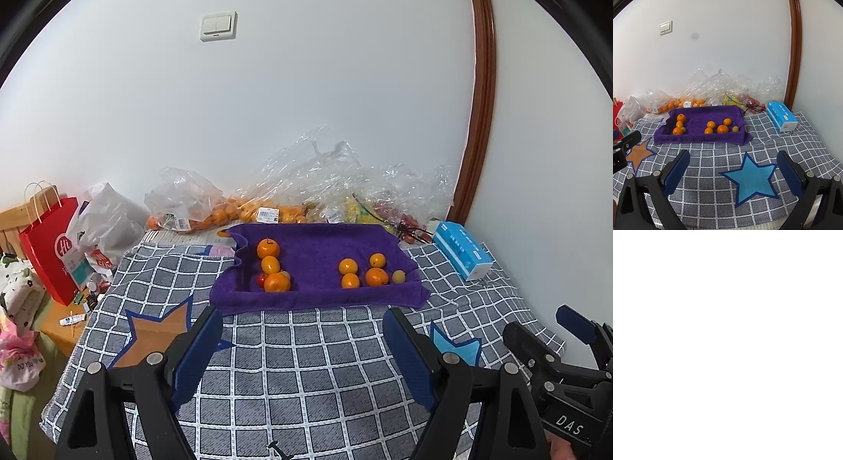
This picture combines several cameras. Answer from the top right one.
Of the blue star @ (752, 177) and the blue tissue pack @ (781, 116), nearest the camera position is the blue star.
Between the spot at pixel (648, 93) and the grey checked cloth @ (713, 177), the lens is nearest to the grey checked cloth @ (713, 177).
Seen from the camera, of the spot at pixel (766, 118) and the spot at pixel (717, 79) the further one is the spot at pixel (717, 79).
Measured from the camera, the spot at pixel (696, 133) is 0.42 metres away.
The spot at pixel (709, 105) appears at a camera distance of 0.57 metres.
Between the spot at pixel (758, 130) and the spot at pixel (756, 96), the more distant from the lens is the spot at pixel (756, 96).
